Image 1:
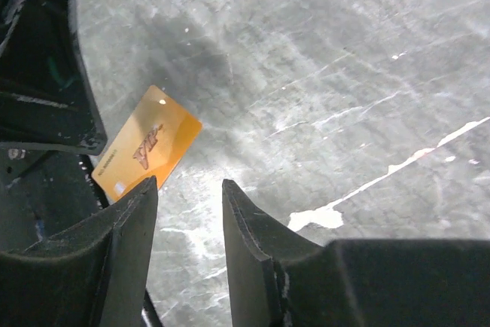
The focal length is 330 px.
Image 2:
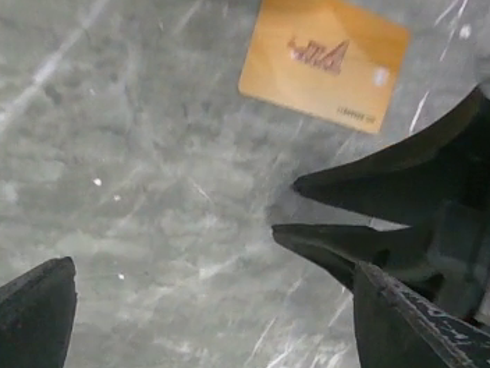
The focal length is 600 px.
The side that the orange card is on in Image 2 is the right.
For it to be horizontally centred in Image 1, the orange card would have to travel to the right.
